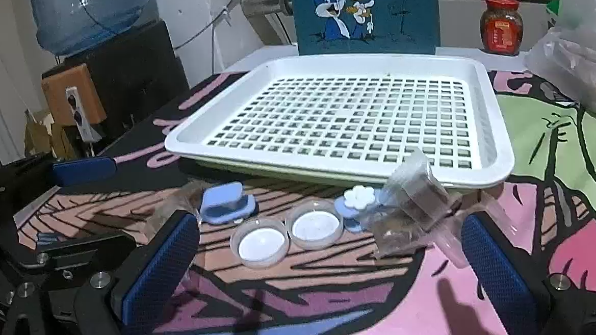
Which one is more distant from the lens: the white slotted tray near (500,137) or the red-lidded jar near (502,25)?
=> The red-lidded jar.
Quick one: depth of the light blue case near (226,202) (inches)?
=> 8.5 in.
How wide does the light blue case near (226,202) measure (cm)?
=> 3.0 cm.
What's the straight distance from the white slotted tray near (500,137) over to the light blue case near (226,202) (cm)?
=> 21.6 cm.
